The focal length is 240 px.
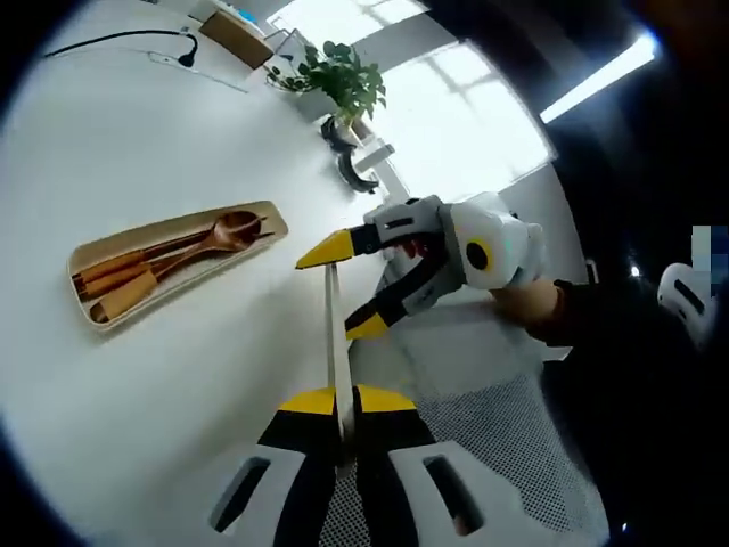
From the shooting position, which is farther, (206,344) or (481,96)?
(481,96)

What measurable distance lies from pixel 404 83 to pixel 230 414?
2975 mm

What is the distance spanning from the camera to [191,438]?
0.100 metres

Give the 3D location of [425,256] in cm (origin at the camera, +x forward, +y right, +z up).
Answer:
(22.4, 6.7, 1.8)

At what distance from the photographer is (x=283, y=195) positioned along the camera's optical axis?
0.357 m

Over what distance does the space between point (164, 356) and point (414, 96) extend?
2.878 meters

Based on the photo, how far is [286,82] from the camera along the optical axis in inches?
24.66

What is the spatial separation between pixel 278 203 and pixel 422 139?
240.5 centimetres

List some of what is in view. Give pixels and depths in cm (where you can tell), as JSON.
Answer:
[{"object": "wooden spoon", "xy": [232, 228], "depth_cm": 19.8}, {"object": "white table", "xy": [148, 137]}, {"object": "potted plant", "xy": [342, 74], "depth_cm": 68.3}, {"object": "thin beige lid", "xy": [333, 331]}]

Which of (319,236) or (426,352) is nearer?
(426,352)

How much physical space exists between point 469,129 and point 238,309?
2.732m

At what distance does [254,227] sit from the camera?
0.726ft

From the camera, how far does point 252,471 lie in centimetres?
4.7

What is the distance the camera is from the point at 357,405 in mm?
87

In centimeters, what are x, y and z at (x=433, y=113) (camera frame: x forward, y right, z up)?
(204.5, 83.7, 173.0)

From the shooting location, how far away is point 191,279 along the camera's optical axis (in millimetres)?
158

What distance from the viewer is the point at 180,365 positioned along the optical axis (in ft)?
0.400
